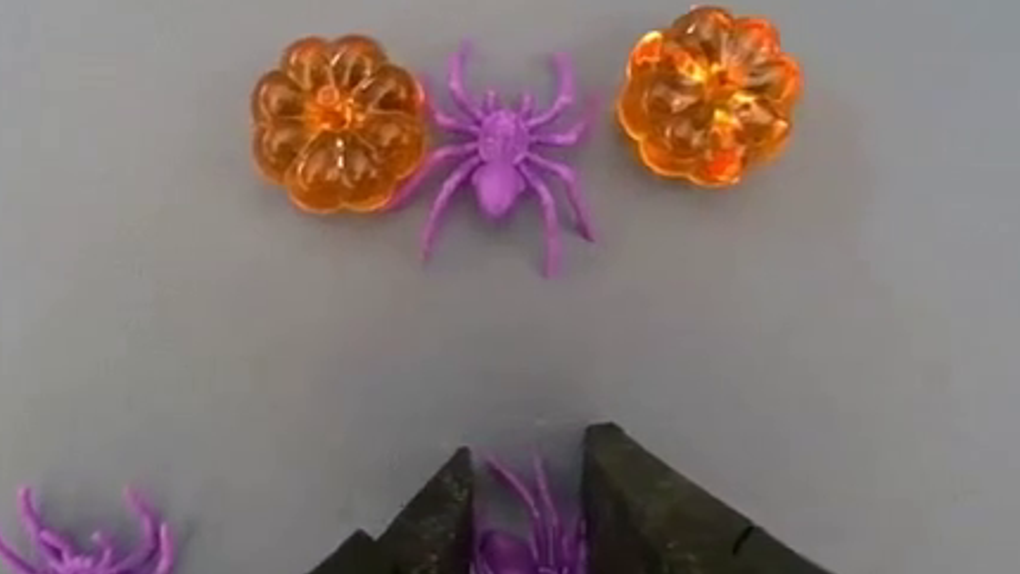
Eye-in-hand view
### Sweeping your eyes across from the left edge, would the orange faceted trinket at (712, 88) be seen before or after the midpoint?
After

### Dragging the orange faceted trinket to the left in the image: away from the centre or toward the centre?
Toward the centre

